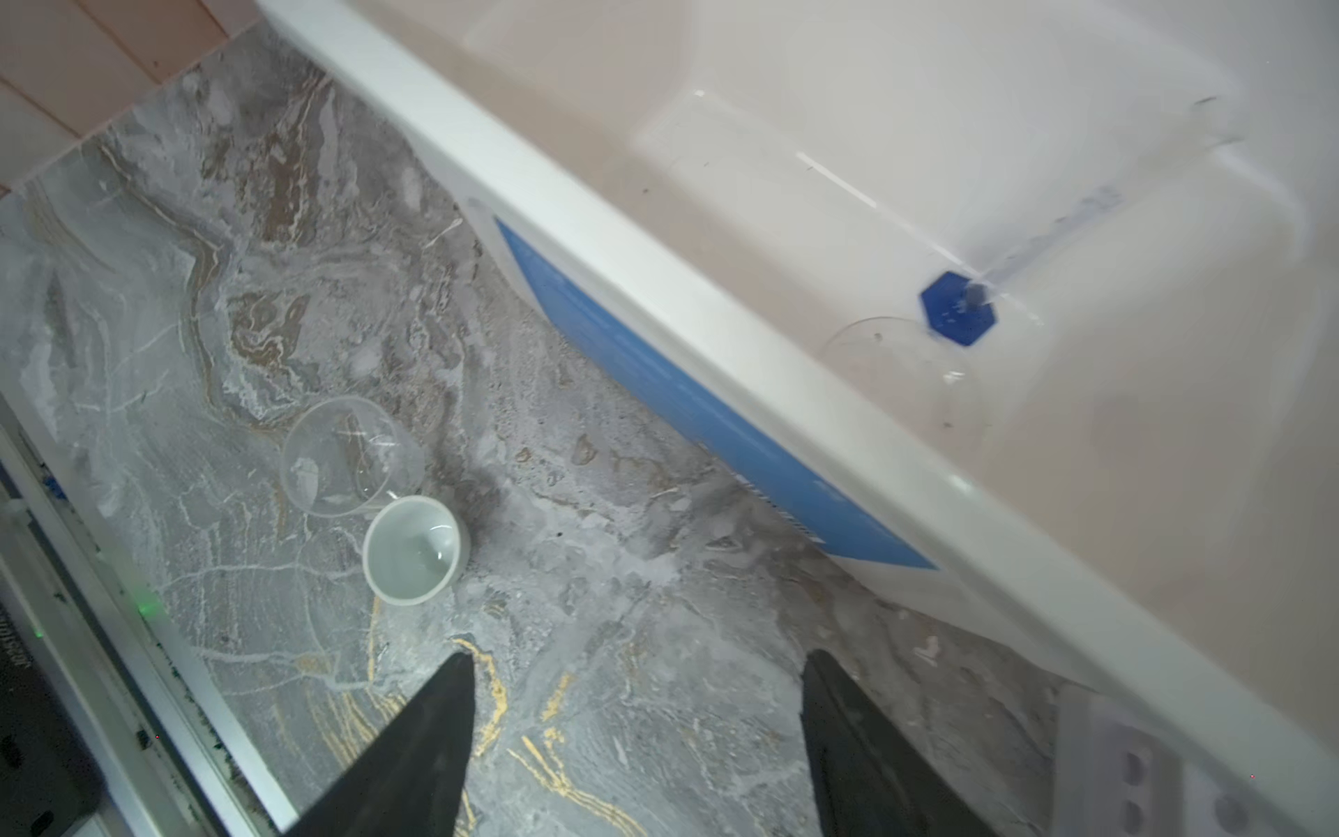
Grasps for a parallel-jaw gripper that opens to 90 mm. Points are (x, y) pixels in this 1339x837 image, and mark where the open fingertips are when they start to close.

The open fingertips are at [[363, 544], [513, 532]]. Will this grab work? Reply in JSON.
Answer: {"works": true}

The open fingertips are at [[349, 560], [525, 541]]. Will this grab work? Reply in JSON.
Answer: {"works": true}

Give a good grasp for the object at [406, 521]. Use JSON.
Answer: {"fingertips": [[432, 622], [442, 481]]}

